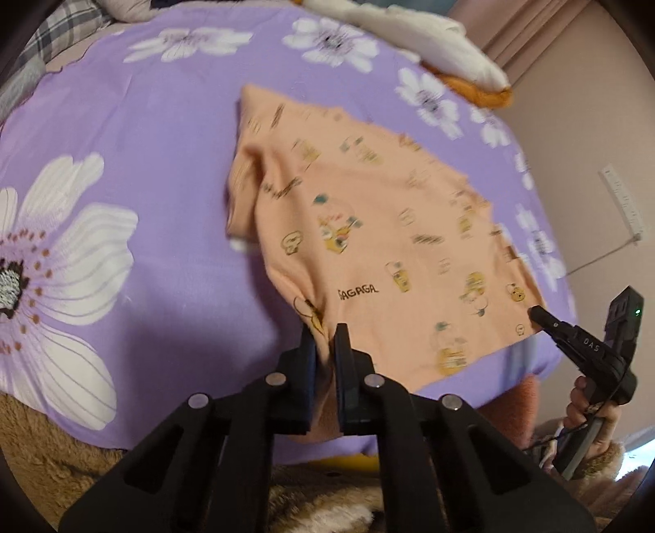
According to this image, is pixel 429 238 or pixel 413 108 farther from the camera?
pixel 413 108

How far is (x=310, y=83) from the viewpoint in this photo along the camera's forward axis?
31.7 centimetres

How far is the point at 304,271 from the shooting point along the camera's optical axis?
5.44 inches

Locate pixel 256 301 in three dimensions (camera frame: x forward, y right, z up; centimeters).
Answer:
(14.7, -4.4, -2.0)

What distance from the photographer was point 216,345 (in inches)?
4.95

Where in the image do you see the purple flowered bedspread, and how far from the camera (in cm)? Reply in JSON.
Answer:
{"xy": [143, 123], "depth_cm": 16.2}

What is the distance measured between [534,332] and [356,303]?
247 millimetres

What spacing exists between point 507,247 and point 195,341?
0.37m

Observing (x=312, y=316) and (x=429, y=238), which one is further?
(x=429, y=238)

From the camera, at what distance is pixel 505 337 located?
0.737 ft

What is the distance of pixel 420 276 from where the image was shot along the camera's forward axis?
0.20 meters

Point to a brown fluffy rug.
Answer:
[49, 451]

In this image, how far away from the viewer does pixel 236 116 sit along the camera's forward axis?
0.706ft

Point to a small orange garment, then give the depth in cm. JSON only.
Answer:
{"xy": [369, 230], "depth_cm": 19.9}

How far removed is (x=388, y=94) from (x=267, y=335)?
0.52 m

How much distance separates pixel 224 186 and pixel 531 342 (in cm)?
44.2

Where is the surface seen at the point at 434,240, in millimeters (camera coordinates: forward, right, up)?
(230, 103, 28)

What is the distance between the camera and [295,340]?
0.15 meters

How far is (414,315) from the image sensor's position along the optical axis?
183 millimetres

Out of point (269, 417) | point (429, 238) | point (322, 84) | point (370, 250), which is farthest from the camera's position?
point (322, 84)
